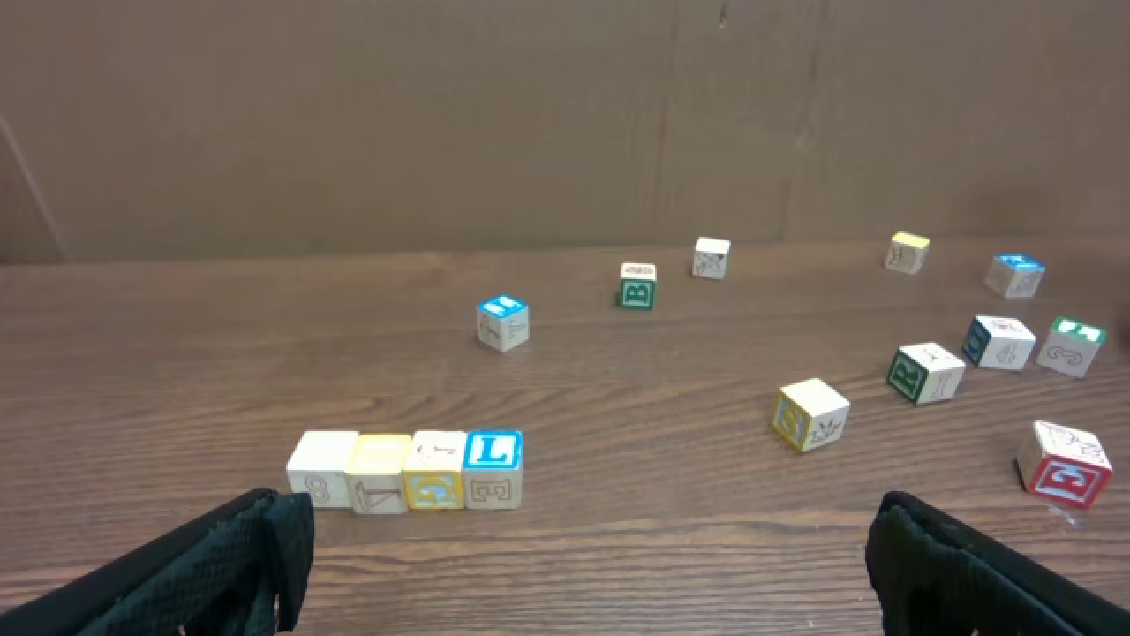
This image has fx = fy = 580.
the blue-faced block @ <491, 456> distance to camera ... 30.1 cm
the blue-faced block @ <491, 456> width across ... 3.0 cm
